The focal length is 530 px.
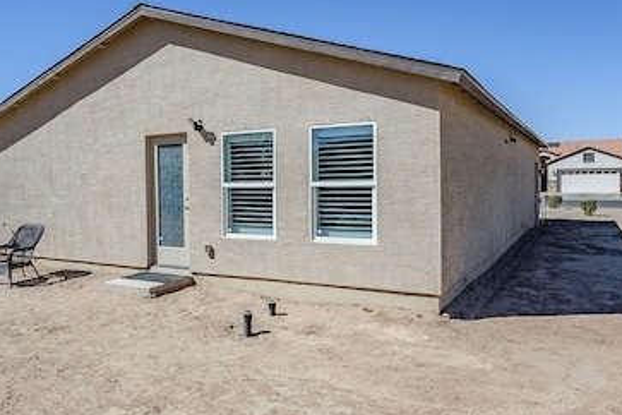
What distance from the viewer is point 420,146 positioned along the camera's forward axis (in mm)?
6909

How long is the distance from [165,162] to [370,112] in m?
3.74

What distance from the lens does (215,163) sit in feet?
27.0

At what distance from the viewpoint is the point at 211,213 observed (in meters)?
8.34

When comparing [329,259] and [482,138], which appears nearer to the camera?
[329,259]

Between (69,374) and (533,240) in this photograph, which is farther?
(533,240)

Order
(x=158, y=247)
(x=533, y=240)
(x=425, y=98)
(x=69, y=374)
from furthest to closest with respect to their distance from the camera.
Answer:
(x=533, y=240), (x=158, y=247), (x=425, y=98), (x=69, y=374)

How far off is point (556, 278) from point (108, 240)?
8147 millimetres

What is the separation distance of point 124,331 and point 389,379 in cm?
322

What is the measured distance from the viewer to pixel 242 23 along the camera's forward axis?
761 cm

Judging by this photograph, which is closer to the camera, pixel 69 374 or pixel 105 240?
pixel 69 374

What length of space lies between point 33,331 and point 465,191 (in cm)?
629

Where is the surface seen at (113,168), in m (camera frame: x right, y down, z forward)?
(-3.55, -0.70, 9.22)

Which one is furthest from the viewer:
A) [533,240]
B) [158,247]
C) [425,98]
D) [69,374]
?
[533,240]

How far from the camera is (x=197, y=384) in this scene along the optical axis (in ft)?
15.6

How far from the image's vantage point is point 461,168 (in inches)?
318

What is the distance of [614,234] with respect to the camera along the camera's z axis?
18.0 meters

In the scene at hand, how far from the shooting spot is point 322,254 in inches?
297

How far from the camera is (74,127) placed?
9.63 metres

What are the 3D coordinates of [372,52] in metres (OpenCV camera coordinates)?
(0.76, -1.96, 6.84)

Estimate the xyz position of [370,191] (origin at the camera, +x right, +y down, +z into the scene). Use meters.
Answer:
(0.78, -0.23, 7.29)

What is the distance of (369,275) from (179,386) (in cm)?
331

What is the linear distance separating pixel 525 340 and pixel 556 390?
5.06ft
